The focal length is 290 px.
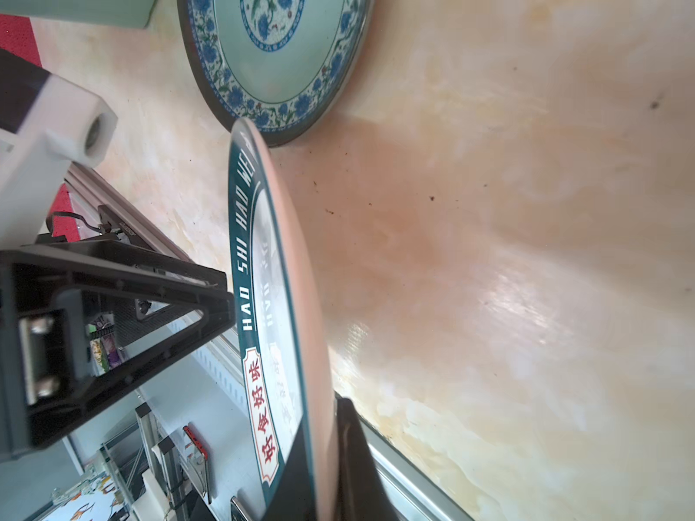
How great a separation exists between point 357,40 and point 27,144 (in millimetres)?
147

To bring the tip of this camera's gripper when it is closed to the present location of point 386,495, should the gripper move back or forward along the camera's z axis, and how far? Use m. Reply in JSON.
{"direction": "back", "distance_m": 0.034}

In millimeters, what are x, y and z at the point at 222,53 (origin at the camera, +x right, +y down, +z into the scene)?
(-85, -132, 187)

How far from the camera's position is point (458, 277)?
15.0cm

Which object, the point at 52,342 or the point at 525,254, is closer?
the point at 52,342

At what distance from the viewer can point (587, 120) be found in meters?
0.106

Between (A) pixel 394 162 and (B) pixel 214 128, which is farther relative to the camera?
(B) pixel 214 128

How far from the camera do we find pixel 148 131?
0.291 m

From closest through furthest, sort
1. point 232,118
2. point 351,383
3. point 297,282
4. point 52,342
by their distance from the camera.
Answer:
point 297,282, point 52,342, point 232,118, point 351,383

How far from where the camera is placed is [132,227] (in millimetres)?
402

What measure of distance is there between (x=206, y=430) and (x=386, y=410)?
41.0 cm

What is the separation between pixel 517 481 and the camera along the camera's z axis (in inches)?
6.68

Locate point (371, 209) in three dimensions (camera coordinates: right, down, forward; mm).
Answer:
(13, -28, 165)

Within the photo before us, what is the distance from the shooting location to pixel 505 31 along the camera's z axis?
4.32 inches

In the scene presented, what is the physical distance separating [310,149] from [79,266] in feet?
0.415

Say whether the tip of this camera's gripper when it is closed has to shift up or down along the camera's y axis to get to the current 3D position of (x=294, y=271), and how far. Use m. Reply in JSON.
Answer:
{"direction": "up", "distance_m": 0.044}

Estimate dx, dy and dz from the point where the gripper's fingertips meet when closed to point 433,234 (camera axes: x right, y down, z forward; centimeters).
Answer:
(5.1, -5.9, 5.4)

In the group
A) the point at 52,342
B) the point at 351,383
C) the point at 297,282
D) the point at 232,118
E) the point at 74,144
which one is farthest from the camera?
the point at 351,383

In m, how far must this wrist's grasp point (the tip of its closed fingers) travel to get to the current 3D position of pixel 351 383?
0.134

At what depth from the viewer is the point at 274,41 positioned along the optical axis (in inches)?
6.41

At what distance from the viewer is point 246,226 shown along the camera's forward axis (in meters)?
0.169

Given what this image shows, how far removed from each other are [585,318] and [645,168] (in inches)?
2.20

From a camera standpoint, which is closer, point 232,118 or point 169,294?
point 169,294

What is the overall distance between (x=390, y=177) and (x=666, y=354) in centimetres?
12.4

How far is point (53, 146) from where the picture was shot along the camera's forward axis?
121 millimetres

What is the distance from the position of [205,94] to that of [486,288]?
0.208 metres

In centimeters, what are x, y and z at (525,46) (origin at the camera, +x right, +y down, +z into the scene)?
(6.4, -7.3, 10.8)
